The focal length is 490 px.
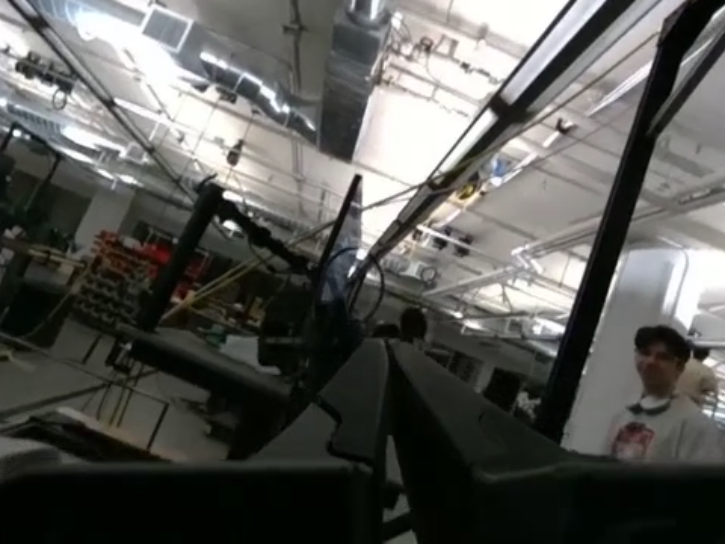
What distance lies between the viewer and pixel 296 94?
12.879ft

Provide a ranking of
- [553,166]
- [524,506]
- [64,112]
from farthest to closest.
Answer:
1. [64,112]
2. [553,166]
3. [524,506]

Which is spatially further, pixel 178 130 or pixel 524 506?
pixel 178 130

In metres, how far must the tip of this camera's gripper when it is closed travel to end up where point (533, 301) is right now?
5.087

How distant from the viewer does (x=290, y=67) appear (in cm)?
377.9

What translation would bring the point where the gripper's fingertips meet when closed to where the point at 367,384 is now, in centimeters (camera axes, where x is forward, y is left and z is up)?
(-2.9, 0.5, 0.2)

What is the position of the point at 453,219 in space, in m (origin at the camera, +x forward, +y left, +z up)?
(4.939, -0.906, 0.518)

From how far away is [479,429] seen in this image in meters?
0.066

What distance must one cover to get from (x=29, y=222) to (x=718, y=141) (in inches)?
201.39

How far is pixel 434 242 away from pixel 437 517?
4.978m

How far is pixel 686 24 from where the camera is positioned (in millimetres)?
844

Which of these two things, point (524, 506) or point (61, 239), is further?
point (61, 239)

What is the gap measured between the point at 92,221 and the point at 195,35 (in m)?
1.927

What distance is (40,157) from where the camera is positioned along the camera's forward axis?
4.252 metres

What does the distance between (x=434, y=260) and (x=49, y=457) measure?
4.699 meters

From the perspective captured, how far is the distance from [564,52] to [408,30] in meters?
1.179

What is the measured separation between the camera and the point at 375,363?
91mm

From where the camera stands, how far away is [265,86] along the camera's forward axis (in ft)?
12.261

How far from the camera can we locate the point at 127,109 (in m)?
4.612

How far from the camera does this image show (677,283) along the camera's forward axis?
3.701 meters

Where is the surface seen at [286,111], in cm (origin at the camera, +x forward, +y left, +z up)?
(384.0, 60.6, 126.5)

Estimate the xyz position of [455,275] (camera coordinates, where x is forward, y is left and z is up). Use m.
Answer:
(4.976, -0.928, -0.041)

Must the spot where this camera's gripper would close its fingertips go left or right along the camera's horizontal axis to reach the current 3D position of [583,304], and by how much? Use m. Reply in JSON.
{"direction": "right", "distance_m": 0.343}

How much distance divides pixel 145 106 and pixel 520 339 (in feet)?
14.131

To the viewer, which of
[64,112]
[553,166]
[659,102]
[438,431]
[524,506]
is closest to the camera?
[524,506]

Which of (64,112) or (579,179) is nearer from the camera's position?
(579,179)

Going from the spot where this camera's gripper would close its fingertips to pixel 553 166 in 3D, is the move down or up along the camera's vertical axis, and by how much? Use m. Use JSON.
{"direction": "up", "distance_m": 0.795}
